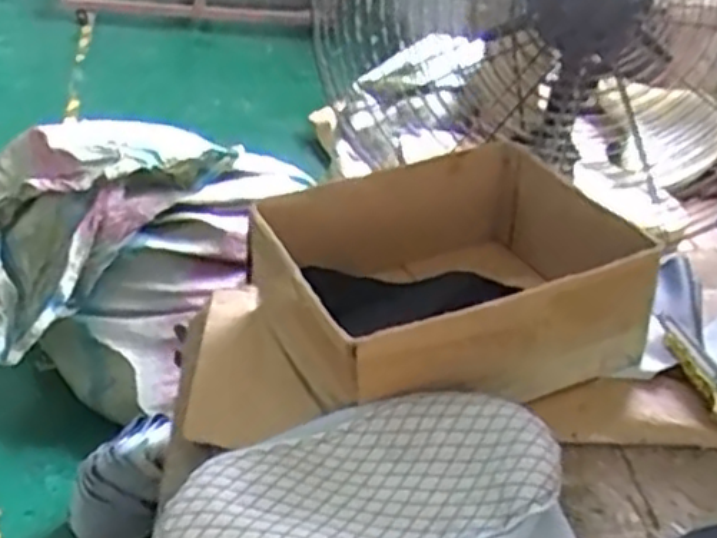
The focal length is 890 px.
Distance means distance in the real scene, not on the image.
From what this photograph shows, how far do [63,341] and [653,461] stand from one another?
4.381ft

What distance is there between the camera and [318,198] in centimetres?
104.3

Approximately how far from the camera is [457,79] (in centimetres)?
239.9

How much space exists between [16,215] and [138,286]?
30.1 cm

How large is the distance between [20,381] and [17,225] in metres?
0.410

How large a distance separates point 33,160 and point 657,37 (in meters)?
1.173

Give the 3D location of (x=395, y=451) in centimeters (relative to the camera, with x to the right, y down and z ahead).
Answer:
(3.1, 15.1, 73.7)

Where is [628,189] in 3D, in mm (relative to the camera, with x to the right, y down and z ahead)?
(464, -136, 1585)

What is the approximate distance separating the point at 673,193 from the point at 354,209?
2.224 ft

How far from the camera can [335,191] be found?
1058 mm

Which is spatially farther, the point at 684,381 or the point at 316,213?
the point at 316,213

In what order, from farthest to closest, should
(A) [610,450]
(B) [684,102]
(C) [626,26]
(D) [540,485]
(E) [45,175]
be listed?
(E) [45,175] → (B) [684,102] → (C) [626,26] → (A) [610,450] → (D) [540,485]

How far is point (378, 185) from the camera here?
3.520 feet

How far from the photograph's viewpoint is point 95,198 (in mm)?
1753

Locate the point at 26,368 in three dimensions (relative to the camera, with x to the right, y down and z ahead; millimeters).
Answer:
(-765, 229, 1999)

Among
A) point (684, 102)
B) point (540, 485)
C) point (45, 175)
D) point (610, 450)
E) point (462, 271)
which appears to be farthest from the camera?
point (45, 175)

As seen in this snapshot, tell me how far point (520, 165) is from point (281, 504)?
0.517 m

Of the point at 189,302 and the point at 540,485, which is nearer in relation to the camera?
the point at 540,485

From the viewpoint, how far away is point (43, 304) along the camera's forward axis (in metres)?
1.674

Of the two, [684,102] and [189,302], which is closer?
[684,102]

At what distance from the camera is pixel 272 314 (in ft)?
3.044

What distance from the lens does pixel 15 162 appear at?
1.771 metres

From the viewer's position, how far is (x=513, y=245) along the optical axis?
106.4 centimetres
